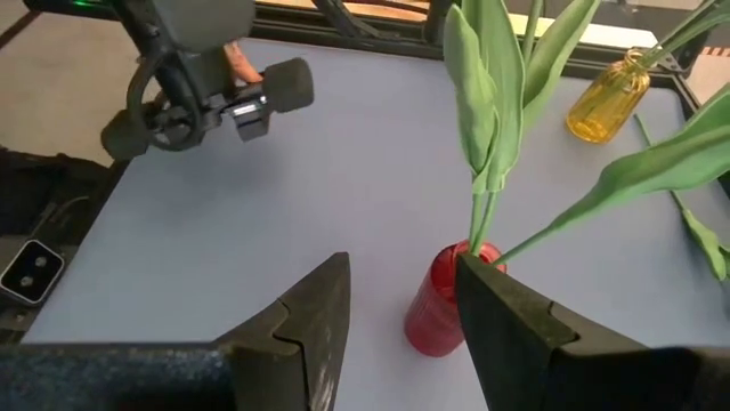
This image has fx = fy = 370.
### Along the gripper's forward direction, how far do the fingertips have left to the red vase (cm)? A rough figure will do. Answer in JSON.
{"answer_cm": 13}

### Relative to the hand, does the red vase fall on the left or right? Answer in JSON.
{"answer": "right"}

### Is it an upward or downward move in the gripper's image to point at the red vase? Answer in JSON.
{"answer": "down"}

